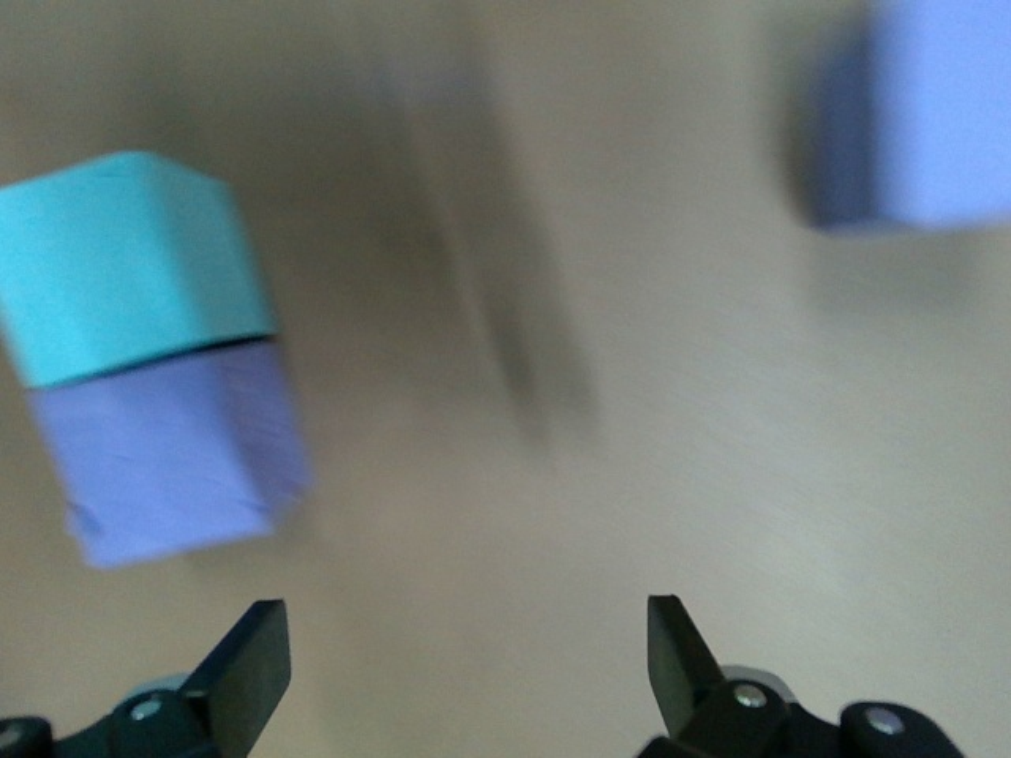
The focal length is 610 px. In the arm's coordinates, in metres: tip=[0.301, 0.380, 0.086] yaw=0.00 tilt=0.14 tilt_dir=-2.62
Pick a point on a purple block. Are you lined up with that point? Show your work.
Purple block: at (180, 450)
Where the gripper would land: (506, 485)
Gap right in the picture ~ -0.100 m
Gap up in the picture ~ 0.031 m
Picture right, in the arm's axes = (cos(yaw), sin(yaw)) = (cos(0.00), sin(0.00)) = (1.000, 0.000)
Picture up, in the arm's axes = (-sin(yaw), cos(yaw)) = (0.000, 1.000)
Move = gap right * picture right + gap up * picture up = -0.100 * (1.000, 0.000) + 0.031 * (0.000, 1.000) = (-0.100, 0.031) m
New position = tip + move = (0.301, 0.380) + (-0.100, 0.031) = (0.201, 0.411) m
Length of the move = sqrt((-0.100)**2 + 0.031**2) = 0.105 m
Lined up (within 0.02 m)? 0.105 >= 0.02, so no
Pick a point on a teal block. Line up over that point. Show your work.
Teal block: at (128, 267)
Where the gripper would land: (506, 485)
Gap right in the picture ~ -0.110 m
Gap up in the picture ~ 0.090 m
Picture right, in the arm's axes = (cos(yaw), sin(yaw)) = (cos(0.00), sin(0.00)) = (1.000, 0.000)
Picture up, in the arm's axes = (-sin(yaw), cos(yaw)) = (0.000, 1.000)
Move = gap right * picture right + gap up * picture up = -0.110 * (1.000, 0.000) + 0.090 * (0.000, 1.000) = (-0.110, 0.090) m
New position = tip + move = (0.301, 0.380) + (-0.110, 0.090) = (0.191, 0.470) m
Length of the move = sqrt((-0.110)**2 + 0.090**2) = 0.142 m
Lined up before moving (within 0.02 m)? 0.142 >= 0.02, so no
